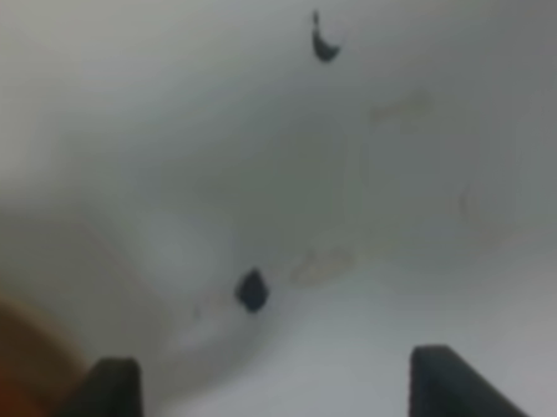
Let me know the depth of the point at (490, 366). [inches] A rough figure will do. Roughly 7 inches.
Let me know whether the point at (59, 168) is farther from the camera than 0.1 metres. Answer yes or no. yes
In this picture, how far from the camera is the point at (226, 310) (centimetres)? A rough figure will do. 17 centimetres, roughly.
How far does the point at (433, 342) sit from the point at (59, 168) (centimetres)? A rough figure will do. It comes to 10 centimetres.
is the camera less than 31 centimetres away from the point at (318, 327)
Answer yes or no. yes
